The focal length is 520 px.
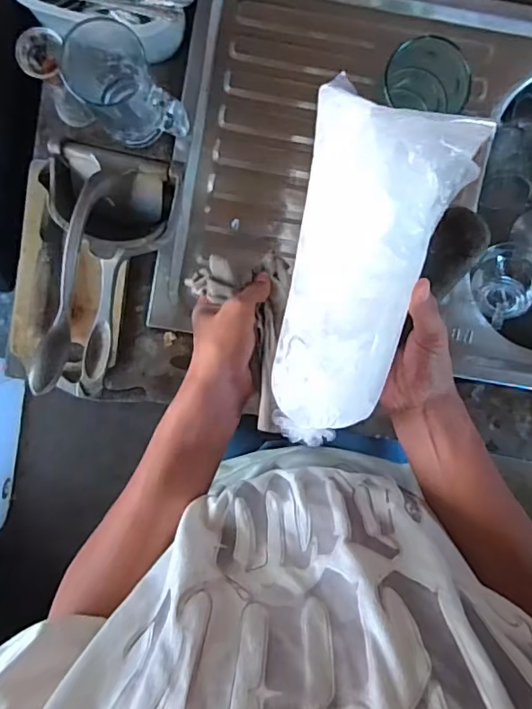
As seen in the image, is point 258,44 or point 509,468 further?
point 509,468

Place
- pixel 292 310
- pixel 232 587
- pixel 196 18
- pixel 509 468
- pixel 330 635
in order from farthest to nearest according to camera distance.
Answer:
pixel 509 468, pixel 196 18, pixel 292 310, pixel 232 587, pixel 330 635

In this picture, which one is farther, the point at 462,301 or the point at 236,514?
the point at 462,301

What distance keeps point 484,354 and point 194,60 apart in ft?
1.48

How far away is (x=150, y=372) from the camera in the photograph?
579 mm

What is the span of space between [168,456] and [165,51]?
0.42 m

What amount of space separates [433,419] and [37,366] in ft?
1.04

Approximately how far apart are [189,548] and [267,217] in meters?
0.36

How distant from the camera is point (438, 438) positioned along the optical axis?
437 mm

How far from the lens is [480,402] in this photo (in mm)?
591

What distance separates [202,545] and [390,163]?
28.8cm

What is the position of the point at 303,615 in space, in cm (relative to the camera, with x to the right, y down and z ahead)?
(2.1, 15.0, 30.1)

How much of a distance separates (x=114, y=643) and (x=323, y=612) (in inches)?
5.17

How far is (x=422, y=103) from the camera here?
1.679 feet

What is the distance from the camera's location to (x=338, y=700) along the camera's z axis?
24.4 centimetres

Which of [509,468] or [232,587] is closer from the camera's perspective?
[232,587]

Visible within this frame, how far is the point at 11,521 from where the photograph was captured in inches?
55.89

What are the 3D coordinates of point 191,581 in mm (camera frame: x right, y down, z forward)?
(-46, 141, 326)

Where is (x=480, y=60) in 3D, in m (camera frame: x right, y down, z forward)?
(0.236, -0.324, 0.578)

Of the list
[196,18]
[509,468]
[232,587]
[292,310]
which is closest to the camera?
[232,587]

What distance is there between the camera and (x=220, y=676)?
25.7 centimetres

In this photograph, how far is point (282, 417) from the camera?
0.43 metres

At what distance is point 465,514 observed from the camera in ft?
1.40
